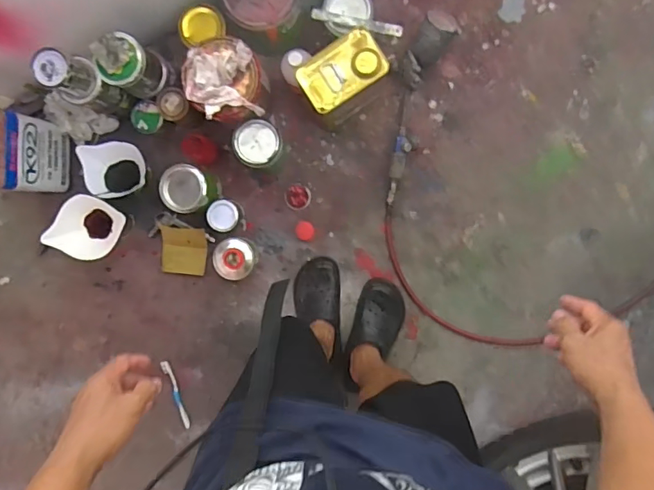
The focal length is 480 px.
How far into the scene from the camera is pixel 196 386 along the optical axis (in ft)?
4.101

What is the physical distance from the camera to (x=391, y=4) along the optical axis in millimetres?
1183

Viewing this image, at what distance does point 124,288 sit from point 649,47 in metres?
1.464

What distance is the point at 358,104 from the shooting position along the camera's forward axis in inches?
47.12

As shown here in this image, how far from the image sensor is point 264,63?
1.189 meters

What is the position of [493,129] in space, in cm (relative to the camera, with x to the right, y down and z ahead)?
(41.5, -28.8, 120.9)

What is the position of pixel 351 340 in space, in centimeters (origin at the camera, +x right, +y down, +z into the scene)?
(6.1, 24.0, 121.1)

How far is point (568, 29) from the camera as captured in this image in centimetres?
118.0

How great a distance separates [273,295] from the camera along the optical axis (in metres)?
0.747

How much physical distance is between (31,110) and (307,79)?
734mm

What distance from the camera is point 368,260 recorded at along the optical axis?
1.239m

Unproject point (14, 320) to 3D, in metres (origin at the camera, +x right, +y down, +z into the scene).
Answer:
(-0.801, 0.193, 1.241)

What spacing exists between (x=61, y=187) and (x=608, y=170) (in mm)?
1344

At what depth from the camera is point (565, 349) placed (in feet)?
1.692

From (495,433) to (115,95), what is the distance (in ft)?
4.057

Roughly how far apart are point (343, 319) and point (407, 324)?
163 millimetres

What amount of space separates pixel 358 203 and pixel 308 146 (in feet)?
0.627

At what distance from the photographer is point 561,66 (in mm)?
1189
